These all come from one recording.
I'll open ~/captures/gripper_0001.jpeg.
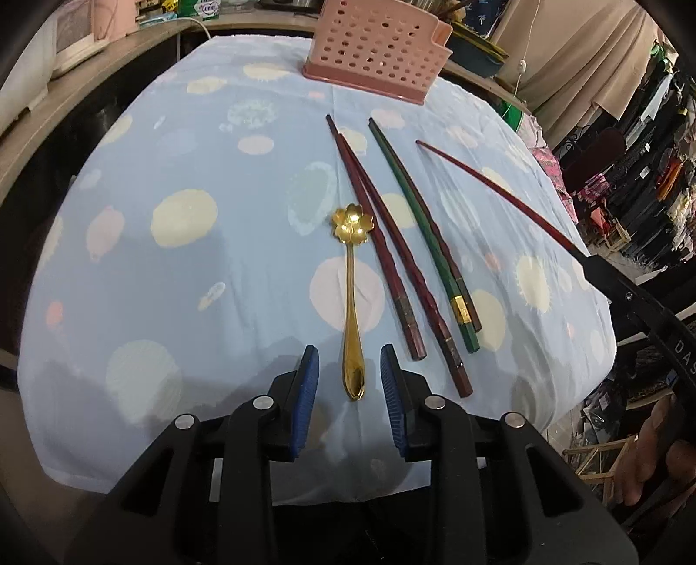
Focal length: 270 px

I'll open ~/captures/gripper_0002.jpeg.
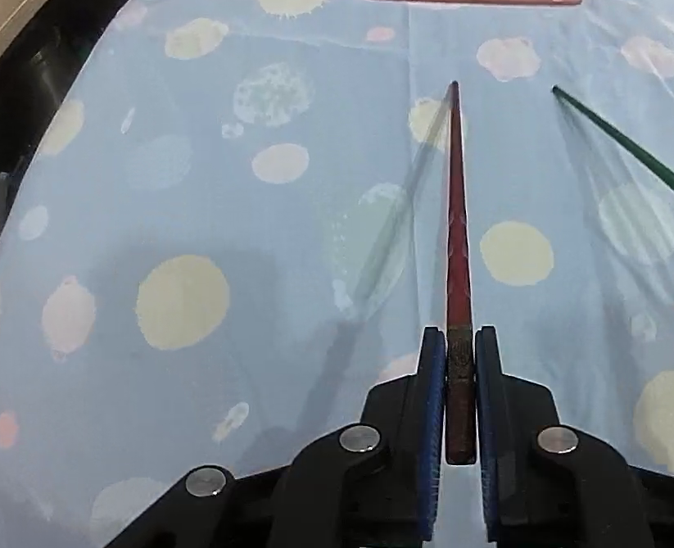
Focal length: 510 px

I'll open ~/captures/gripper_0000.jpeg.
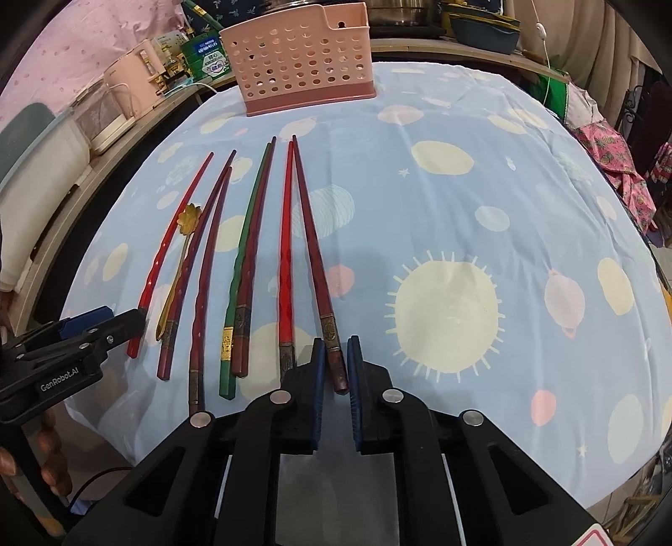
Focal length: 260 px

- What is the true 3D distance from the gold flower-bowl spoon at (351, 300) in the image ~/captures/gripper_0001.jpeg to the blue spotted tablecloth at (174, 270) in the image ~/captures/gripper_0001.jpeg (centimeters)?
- 10.5 cm
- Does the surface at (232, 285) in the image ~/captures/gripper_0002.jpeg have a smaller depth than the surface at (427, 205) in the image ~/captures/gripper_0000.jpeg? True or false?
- False
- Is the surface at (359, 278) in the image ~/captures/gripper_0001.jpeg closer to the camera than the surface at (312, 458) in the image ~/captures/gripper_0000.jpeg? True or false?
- False
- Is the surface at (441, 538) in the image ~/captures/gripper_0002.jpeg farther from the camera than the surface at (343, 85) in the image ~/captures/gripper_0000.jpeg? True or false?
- False
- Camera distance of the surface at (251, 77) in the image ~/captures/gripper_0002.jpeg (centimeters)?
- 29.4 cm
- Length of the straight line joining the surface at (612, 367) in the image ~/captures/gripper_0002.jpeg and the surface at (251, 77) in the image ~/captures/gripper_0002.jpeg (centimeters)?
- 25.8 cm
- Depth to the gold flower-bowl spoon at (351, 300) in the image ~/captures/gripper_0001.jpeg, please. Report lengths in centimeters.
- 15.4 cm
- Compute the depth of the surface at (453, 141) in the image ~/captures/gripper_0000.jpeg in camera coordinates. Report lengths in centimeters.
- 19.3 cm
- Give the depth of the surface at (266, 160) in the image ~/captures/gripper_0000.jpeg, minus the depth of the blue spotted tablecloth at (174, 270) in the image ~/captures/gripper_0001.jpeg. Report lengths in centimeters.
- 8.9 cm
